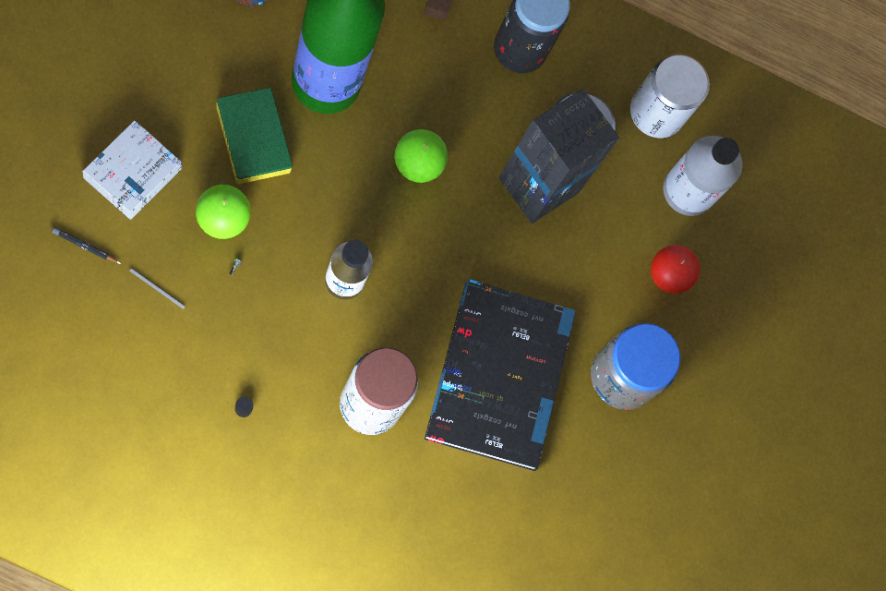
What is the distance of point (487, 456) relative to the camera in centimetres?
213.5

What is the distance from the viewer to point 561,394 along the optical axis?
2.171 metres

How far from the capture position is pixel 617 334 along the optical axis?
2.104 metres

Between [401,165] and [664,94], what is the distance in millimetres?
334

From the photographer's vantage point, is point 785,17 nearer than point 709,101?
No

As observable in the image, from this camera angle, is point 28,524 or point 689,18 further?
point 689,18

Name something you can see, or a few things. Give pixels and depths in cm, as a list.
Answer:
- jar [378, 391]: 197.8 cm
- bottle [702, 174]: 214.9 cm

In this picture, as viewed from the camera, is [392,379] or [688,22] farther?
[688,22]

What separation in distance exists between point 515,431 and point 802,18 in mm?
1428

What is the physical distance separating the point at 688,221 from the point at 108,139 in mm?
732

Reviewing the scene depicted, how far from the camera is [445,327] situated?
2.169 meters

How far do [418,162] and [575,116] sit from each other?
0.724 ft

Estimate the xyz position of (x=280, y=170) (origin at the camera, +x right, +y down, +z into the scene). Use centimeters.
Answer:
(-19.9, -15.2, 216.5)

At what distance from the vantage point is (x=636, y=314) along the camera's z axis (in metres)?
2.214

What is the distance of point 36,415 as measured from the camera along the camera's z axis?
2.063 metres

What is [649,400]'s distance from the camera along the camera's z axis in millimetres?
2137

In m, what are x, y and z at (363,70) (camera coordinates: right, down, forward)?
(-0.095, -0.269, 2.123)

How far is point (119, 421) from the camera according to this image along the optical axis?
207.6cm
